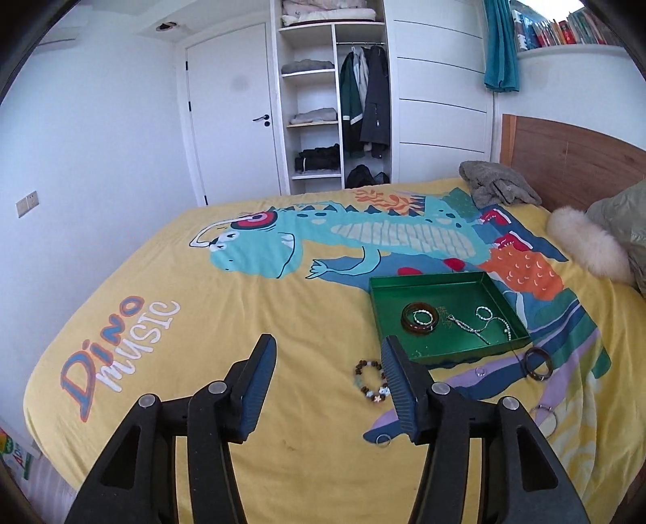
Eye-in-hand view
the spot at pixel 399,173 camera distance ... 150.1 cm
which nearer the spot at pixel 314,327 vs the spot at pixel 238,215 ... the spot at pixel 314,327
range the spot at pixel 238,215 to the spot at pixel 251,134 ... 134.4 cm
